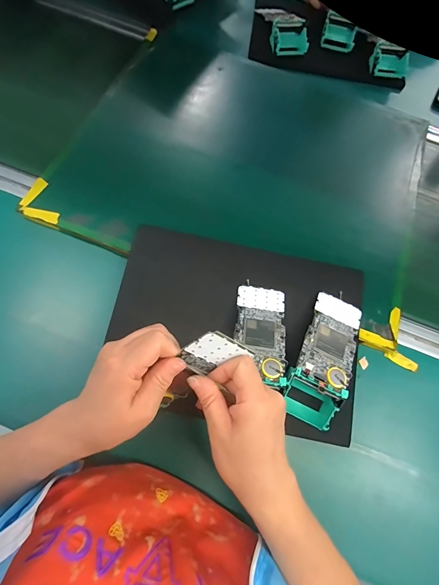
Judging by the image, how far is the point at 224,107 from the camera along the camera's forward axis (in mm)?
748

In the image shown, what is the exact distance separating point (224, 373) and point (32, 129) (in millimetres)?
1205

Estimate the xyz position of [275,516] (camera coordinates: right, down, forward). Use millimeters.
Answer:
(47, 187, 255)

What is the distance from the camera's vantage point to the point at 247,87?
0.733 m

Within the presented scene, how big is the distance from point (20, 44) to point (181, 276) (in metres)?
0.921

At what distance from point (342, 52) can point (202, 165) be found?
1.285 ft

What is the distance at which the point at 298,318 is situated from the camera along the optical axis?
0.417m

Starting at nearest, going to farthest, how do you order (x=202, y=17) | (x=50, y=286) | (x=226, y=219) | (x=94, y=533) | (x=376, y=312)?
(x=94, y=533) < (x=376, y=312) < (x=226, y=219) < (x=202, y=17) < (x=50, y=286)

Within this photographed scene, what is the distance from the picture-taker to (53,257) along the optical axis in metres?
1.320

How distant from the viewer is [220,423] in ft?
0.863

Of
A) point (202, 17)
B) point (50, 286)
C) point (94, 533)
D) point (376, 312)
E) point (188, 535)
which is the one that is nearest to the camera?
point (94, 533)

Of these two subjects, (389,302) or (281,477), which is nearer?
(281,477)

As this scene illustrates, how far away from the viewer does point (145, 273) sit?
1.406 ft

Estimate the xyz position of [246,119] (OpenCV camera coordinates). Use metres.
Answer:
(0.069, -0.439, 0.772)

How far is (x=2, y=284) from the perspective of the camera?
1.214m

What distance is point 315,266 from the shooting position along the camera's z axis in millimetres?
460

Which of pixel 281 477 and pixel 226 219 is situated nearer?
pixel 281 477

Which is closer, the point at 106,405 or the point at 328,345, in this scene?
the point at 106,405

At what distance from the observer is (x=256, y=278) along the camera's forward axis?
0.445 metres

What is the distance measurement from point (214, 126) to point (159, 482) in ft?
2.505

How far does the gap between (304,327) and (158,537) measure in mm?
277

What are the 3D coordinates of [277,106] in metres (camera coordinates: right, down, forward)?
(0.145, -0.465, 0.764)

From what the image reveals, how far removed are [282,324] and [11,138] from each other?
115.7 centimetres
